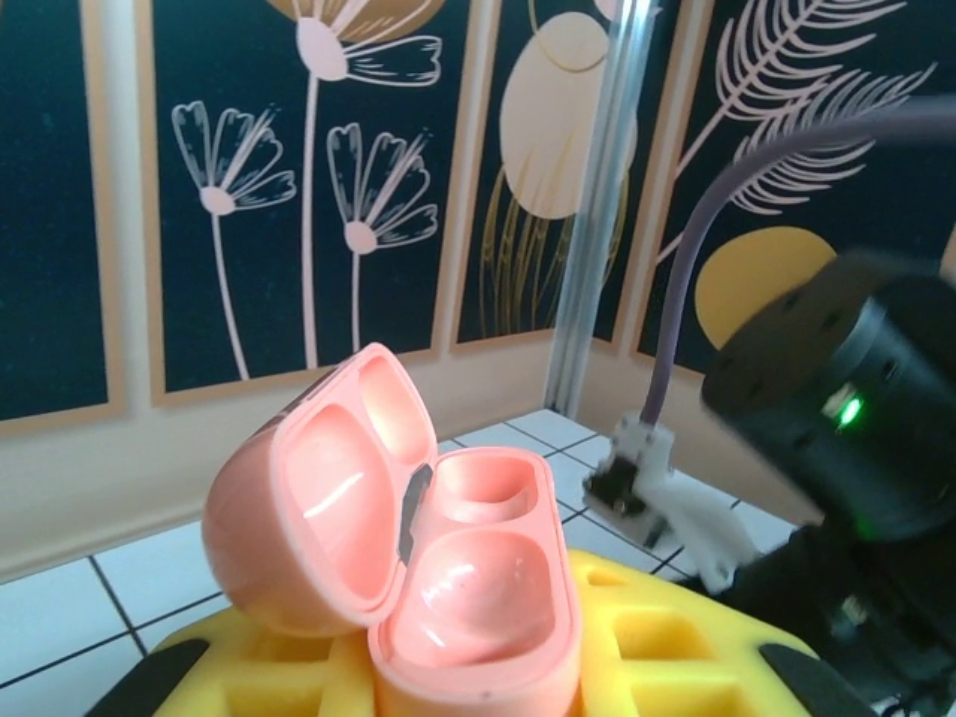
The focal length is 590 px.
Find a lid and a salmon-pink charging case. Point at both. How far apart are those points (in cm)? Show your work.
Lid: at (353, 447), depth ≈ 7.9 cm
Salmon-pink charging case: at (463, 596), depth ≈ 6.9 cm
Offset in the image plane ≈ 2.2 cm
Depth offset = 7.9 - 6.9 = 1.0 cm
Distance = √(offset in the image plane² + depth offset²) = √(2.2² + 1.0²) = 2.4 cm
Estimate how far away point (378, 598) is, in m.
0.063
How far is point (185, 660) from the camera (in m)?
0.063
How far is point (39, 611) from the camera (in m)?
0.410
